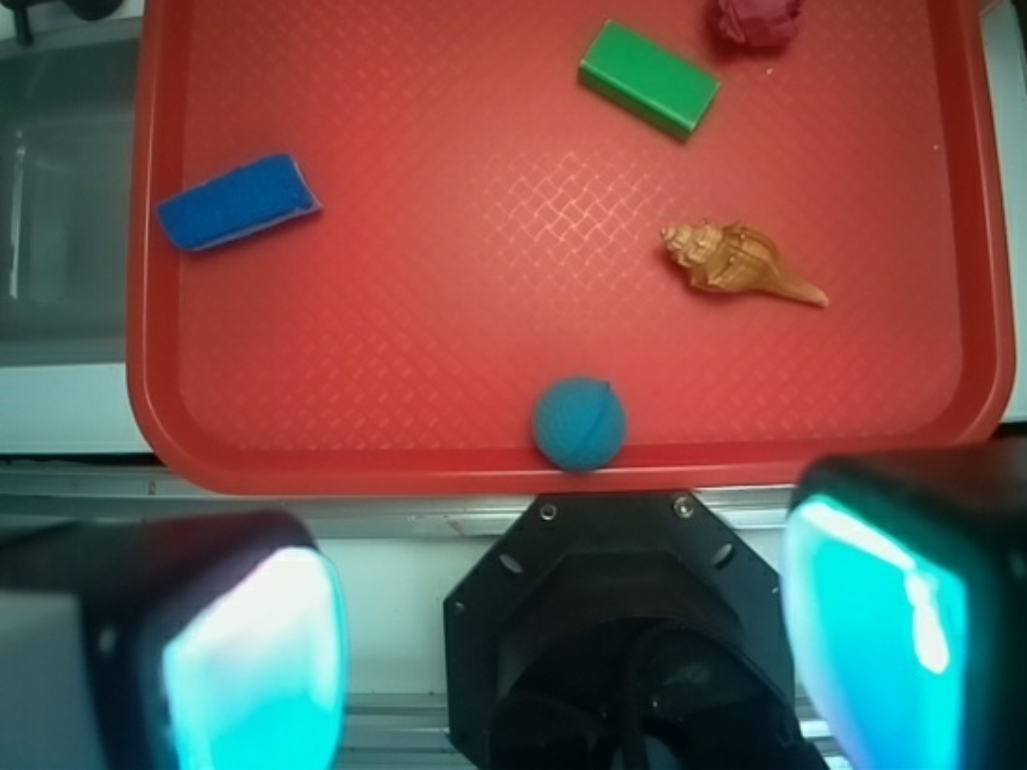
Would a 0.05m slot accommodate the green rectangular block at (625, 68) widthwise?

Yep.

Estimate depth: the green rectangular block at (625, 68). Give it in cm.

About 28.0cm.

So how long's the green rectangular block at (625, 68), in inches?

About 2.4in.

